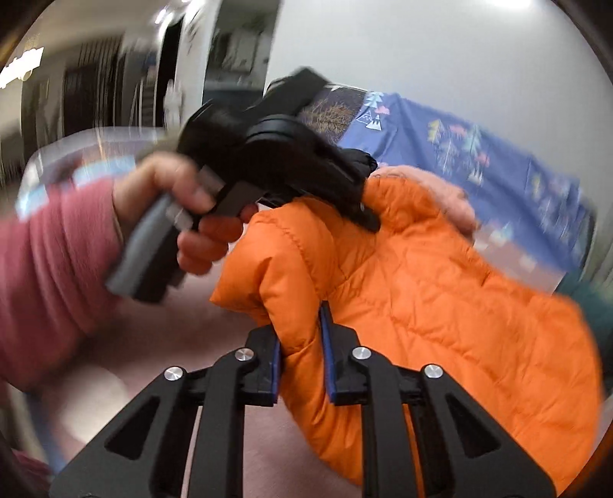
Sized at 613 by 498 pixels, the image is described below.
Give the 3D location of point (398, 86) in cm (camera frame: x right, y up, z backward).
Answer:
(54.0, 92.8, -101.4)

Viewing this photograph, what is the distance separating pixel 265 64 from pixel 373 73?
266.5cm

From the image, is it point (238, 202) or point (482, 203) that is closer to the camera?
point (238, 202)

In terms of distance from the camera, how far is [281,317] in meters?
0.097

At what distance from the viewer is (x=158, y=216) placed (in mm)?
110

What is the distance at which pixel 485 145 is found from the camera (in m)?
0.783

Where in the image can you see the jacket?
(441, 299)

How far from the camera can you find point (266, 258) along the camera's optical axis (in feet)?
0.345

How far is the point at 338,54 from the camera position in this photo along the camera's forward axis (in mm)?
1146

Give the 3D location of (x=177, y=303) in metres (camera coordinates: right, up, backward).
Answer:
(-0.109, -0.046, -0.182)

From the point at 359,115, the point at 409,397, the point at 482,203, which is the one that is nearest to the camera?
the point at 409,397

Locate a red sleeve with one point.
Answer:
(67,255)

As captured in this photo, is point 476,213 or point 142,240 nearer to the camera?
point 142,240

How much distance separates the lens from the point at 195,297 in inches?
7.60

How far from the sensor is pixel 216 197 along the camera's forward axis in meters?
0.127

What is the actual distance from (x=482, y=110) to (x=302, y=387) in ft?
4.620

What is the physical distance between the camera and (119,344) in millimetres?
133

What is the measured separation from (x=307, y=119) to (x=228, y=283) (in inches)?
53.77

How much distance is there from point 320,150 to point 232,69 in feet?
13.410
